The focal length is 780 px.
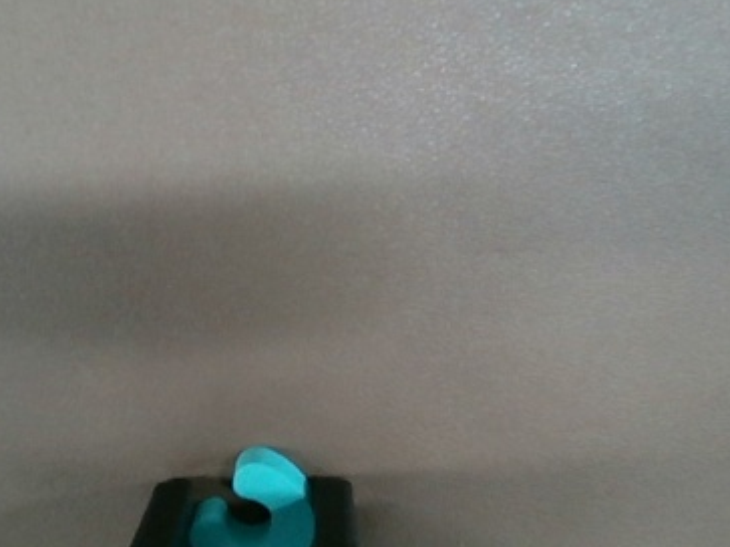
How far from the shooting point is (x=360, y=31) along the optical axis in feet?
0.468

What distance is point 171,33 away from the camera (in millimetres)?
140

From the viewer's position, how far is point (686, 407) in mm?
160

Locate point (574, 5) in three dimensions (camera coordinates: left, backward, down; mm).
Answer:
(-38, -145, -50)

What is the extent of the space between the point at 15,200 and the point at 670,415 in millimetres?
134

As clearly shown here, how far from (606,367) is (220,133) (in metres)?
0.087

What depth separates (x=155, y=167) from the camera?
0.472 feet

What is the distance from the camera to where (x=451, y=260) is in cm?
15.1

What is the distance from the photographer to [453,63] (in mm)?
145

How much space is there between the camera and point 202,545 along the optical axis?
14.9cm

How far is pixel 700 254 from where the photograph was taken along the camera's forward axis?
15.5cm

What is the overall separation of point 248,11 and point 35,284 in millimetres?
66

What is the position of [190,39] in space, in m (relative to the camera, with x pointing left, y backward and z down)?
(0.033, -0.140, -0.043)

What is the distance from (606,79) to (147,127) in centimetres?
8.6

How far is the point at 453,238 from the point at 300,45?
4.6 cm

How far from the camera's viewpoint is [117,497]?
6.08 inches

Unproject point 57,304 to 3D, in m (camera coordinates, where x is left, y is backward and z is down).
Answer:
(0.060, -0.147, 0.006)
